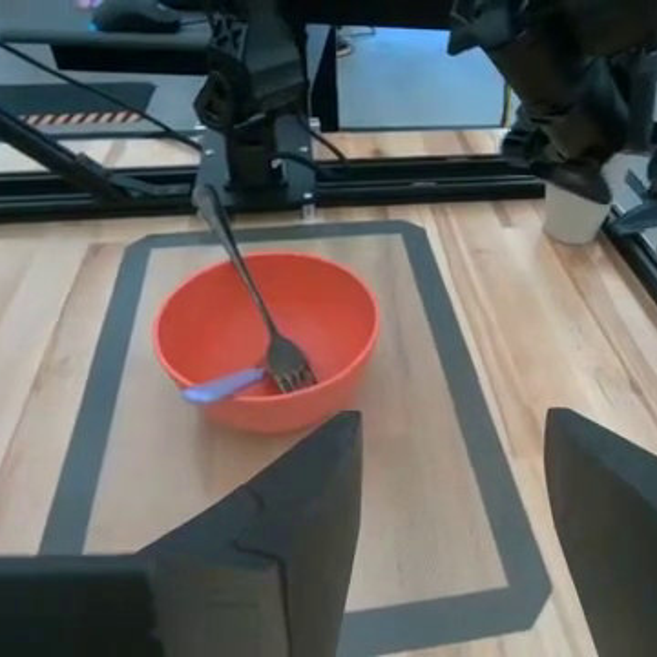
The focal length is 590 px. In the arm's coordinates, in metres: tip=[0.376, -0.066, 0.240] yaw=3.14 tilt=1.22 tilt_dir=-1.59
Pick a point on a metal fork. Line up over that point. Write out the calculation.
Metal fork: pixel (289, 367)
Going straight down, the gripper lands: below the image
Error right in the image ≈ -0.084 m
Error up in the image ≈ 0.233 m
Image right, in the arm's axes = (cos(yaw), sin(yaw)) = (cos(3.14), sin(3.14)) = (-1.000, 0.002)
Image up, in the arm's axes = (-sin(yaw), cos(yaw)) = (-0.002, -1.000)
Move = error right · image right + error up · image up = -0.084 · (-1.000, 0.002) + 0.233 · (-0.002, -1.000) = (0.084, -0.233) m
New position = tip + move = (0.376, -0.066) + (0.084, -0.233) = (0.460, -0.299) m
Length of the move = √(0.084² + (-0.233)²) = 0.248 m
Lined up before the move (within 0.02 m)? 0.248 ≥ 0.02, so no
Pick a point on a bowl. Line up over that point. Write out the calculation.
Bowl: pixel (322, 302)
Going straight down, the gripper lands: below the image
Error right in the image ≈ -0.066 m
Error up in the image ≈ 0.296 m
Image right, in the arm's axes = (cos(yaw), sin(yaw)) = (cos(3.14), sin(3.14)) = (-1.000, 0.002)
Image up, in the arm's axes = (-sin(yaw), cos(yaw)) = (-0.002, -1.000)
Move = error right · image right + error up · image up = -0.066 · (-1.000, 0.002) + 0.296 · (-0.002, -1.000) = (0.065, -0.296) m
New position = tip + move = (0.376, -0.066) + (0.065, -0.296) = (0.441, -0.362) m
Length of the move = √(0.065² + (-0.296)²) = 0.303 m
Lined up before the move (within 0.02 m)? 0.303 ≥ 0.02, so no
